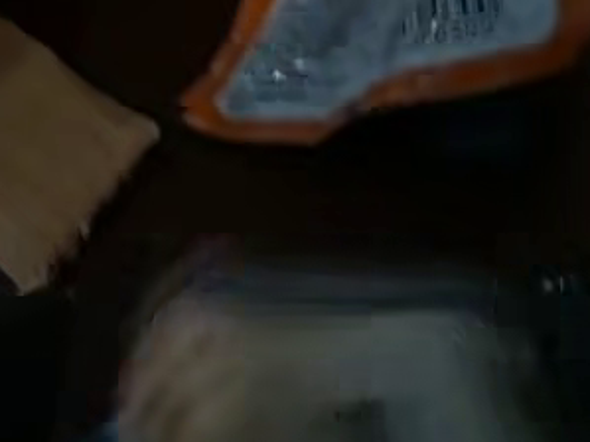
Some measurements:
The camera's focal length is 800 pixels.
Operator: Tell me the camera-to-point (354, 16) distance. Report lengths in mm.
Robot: 146 mm
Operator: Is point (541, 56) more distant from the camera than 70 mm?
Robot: yes
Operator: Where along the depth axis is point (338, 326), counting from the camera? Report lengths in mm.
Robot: 113 mm
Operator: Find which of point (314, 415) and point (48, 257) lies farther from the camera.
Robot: point (48, 257)
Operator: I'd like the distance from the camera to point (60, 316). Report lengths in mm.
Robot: 97 mm
